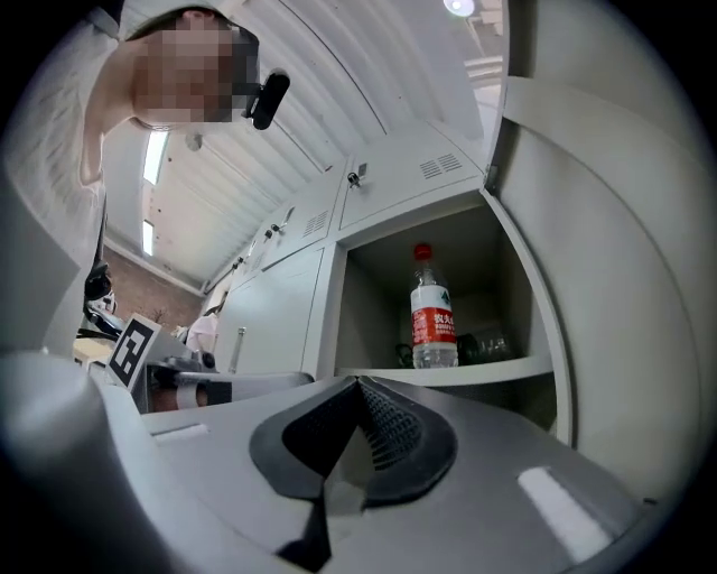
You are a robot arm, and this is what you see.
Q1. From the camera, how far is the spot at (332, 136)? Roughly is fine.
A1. 1.10 metres

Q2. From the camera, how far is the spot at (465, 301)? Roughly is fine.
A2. 0.48 metres

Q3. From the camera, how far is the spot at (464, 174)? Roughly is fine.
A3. 0.20 metres

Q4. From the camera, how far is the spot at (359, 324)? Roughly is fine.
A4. 0.35 metres

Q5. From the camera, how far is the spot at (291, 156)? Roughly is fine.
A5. 1.22 metres

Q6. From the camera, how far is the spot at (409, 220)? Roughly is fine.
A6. 0.24 metres

